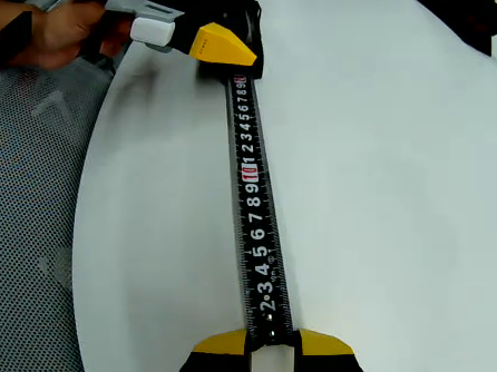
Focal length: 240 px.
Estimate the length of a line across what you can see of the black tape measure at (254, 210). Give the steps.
Actual size ≈ 2.1 cm
Edges: (236, 214), (273, 208)
Size in pixels = √((273 - 236)² + (214 - 208)²) = 37 px
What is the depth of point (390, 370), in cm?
11.1
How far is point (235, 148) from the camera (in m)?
0.14
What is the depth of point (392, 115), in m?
0.17
